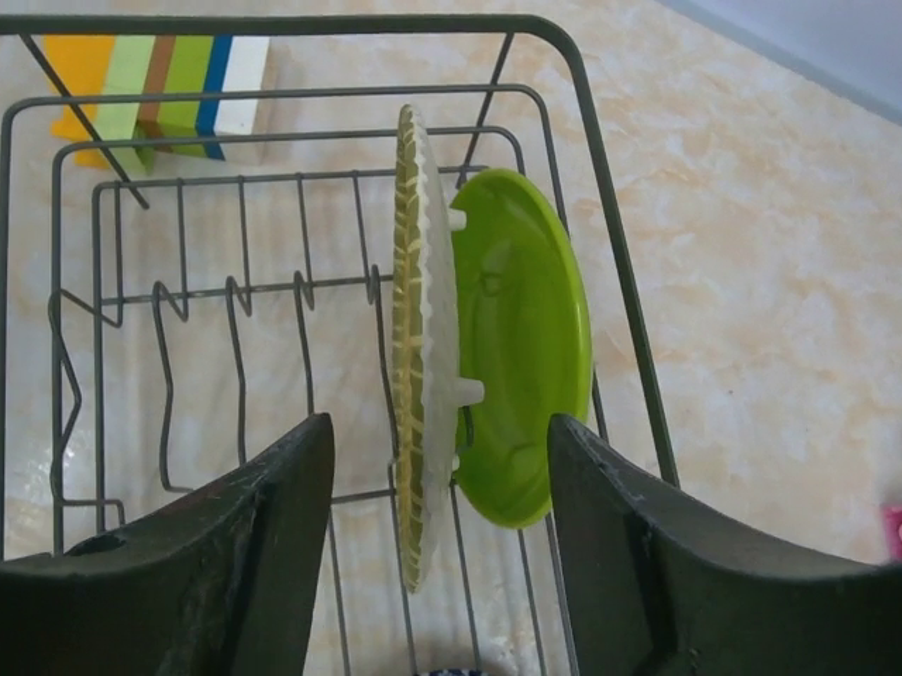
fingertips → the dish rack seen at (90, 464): 0.233 m
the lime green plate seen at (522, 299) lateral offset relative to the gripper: Right by 0.029 m
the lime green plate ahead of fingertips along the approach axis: 0.088 m
